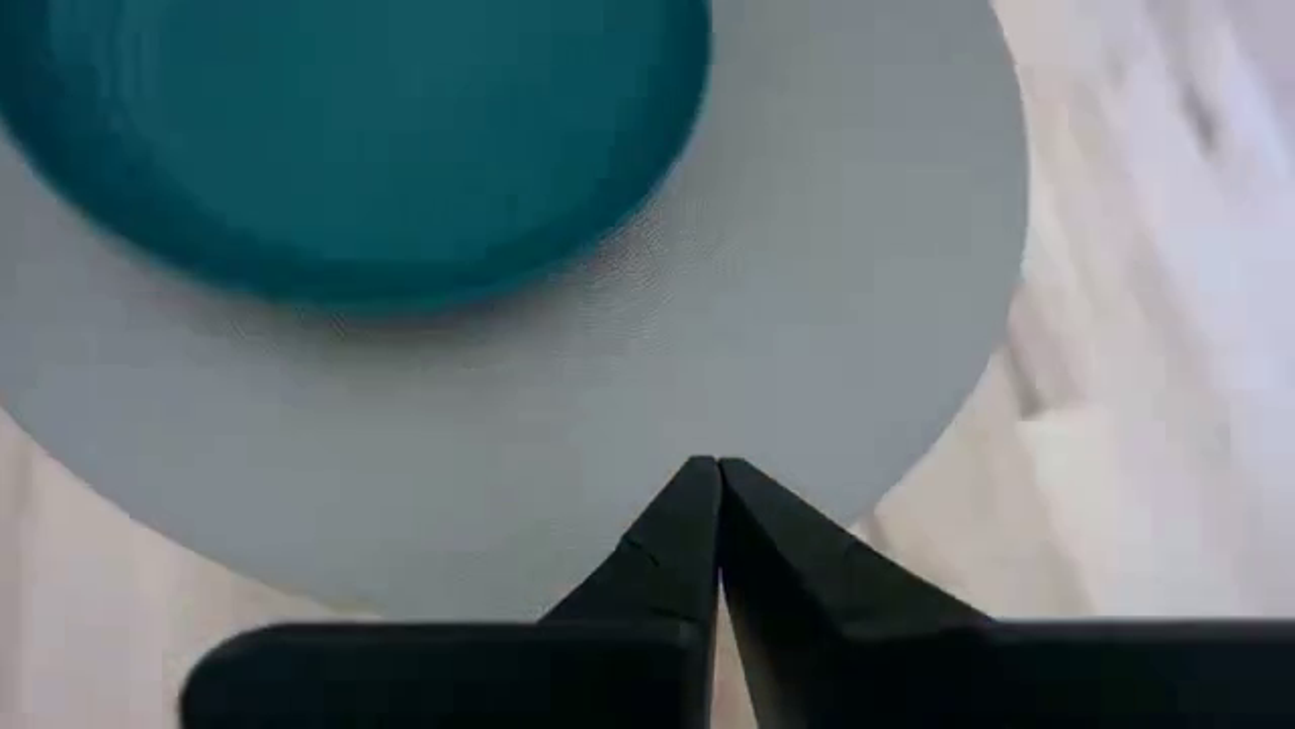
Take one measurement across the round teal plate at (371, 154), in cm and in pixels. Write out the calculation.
Real span ≈ 16.9 cm
Edges: (29, 155), (676, 155)
Span in the image = 676 − 29 = 647 px
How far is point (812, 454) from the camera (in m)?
0.210
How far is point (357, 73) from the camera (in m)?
0.203
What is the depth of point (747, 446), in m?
0.206
